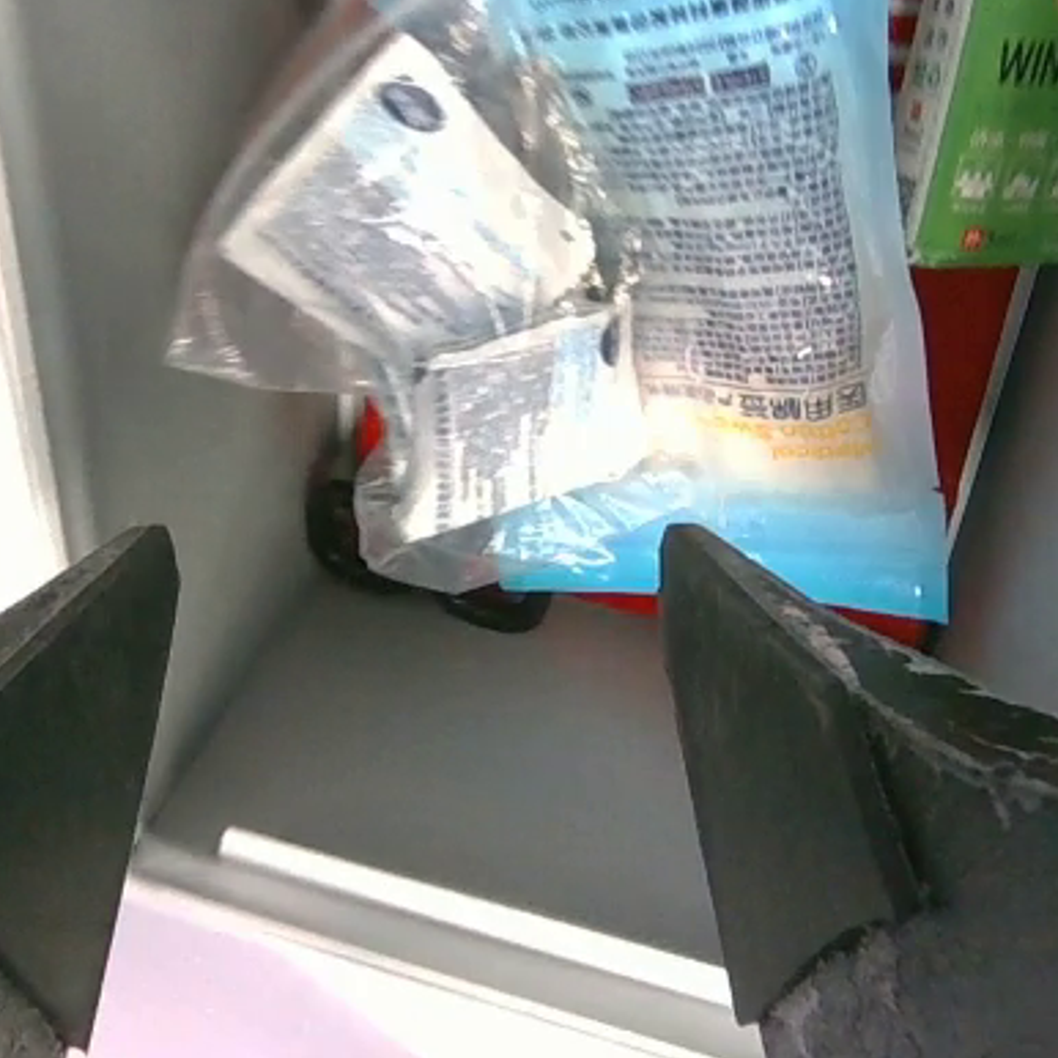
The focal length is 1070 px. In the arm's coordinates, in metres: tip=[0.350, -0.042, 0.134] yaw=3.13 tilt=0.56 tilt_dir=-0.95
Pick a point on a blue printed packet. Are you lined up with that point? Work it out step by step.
Blue printed packet: at (741, 160)
Going straight down, the gripper lands at: (515, 392)
Gap right in the image ≈ 0.034 m
Gap up in the image ≈ 0.043 m
Image right, in the arm's axes = (cos(yaw), sin(yaw)) = (cos(3.13), sin(3.13)) = (-1.000, 0.012)
Image up, in the arm's axes = (-sin(yaw), cos(yaw)) = (-0.012, -1.000)
Move = gap right × image right + gap up × image up = 0.034 × (-1.000, 0.012) + 0.043 × (-0.012, -1.000) = (-0.035, -0.043) m
New position = tip + move = (0.350, -0.042) + (-0.035, -0.043) = (0.315, -0.085) m
Distance to move = √((-0.035)² + (-0.043)²) = 0.055 m
Lined up (within 0.02 m)? 0.055 ≥ 0.02, so no
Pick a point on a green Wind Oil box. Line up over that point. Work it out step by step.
Green Wind Oil box: at (1042, 61)
Going straight down, the gripper lands at: (515, 392)
Gap right in the image ≈ 0.075 m
Gap up in the image ≈ 0.059 m
Image right, in the arm's axes = (cos(yaw), sin(yaw)) = (cos(3.13), sin(3.13)) = (-1.000, 0.012)
Image up, in the arm's axes = (-sin(yaw), cos(yaw)) = (-0.012, -1.000)
Move = gap right × image right + gap up × image up = 0.075 × (-1.000, 0.012) + 0.059 × (-0.012, -1.000) = (-0.076, -0.058) m
New position = tip + move = (0.350, -0.042) + (-0.076, -0.058) = (0.274, -0.100) m
Distance to move = √((-0.076)² + (-0.058)²) = 0.096 m
Lined up before moving (within 0.02 m)? 0.096 ≥ 0.02, so no
